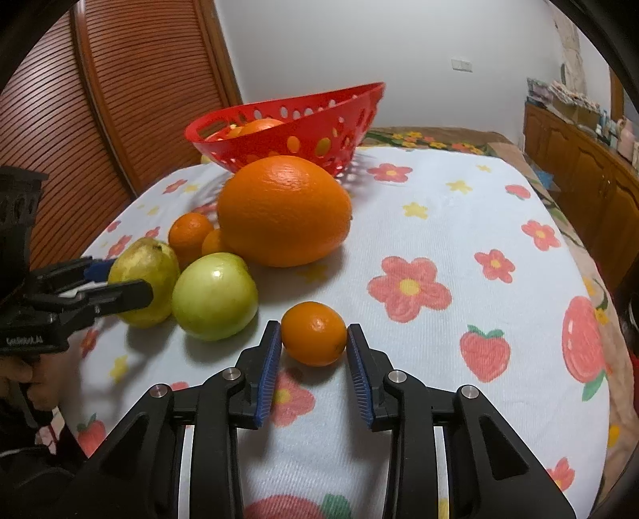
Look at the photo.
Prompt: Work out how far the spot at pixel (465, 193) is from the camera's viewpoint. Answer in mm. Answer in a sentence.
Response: The camera is 214 mm from the spot at pixel (465, 193).

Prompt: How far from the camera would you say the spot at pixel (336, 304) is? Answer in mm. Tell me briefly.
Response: Maybe 155 mm.

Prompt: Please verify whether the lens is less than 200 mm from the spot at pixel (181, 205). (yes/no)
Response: No

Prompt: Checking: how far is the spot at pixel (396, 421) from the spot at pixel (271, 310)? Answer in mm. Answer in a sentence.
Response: I'd say 113 mm.

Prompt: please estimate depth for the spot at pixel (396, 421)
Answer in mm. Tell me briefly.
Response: About 62 mm.

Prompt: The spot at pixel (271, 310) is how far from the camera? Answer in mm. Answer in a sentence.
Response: The camera is 160 mm from the spot at pixel (271, 310).

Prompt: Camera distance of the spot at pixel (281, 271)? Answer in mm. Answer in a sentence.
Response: The spot at pixel (281, 271) sits about 184 mm away.

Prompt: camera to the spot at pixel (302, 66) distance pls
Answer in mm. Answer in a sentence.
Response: It's roughly 1537 mm from the lens.

